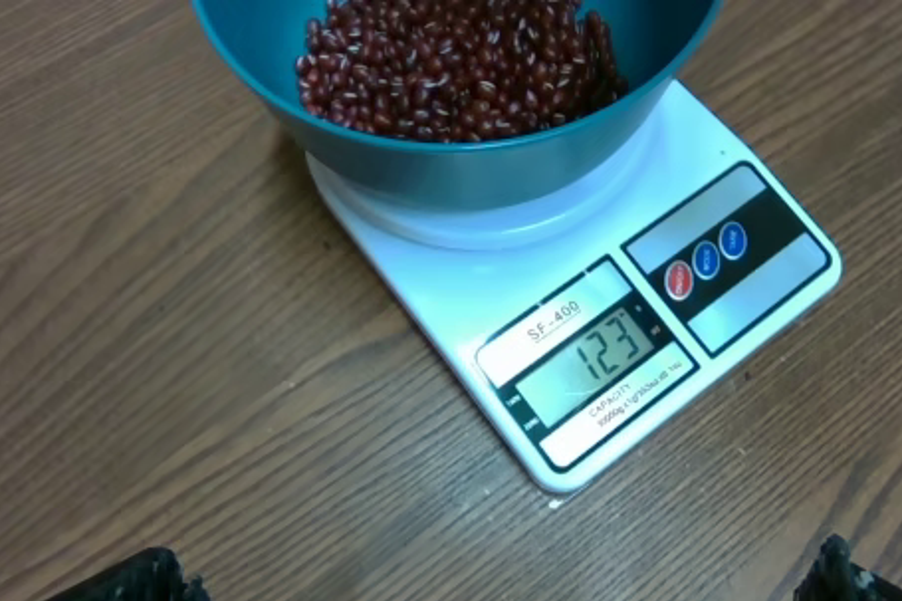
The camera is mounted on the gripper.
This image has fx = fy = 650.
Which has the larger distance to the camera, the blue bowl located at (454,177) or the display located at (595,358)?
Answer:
The display, I'd say.
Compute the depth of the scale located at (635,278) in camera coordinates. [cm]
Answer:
Roughly 24.7 centimeters.
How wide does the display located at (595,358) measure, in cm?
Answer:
Just about 2.0 centimeters.
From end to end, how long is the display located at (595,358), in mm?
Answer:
I'd say 50 millimeters.
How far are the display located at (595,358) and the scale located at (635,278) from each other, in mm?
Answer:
Best guess: 35 millimeters.
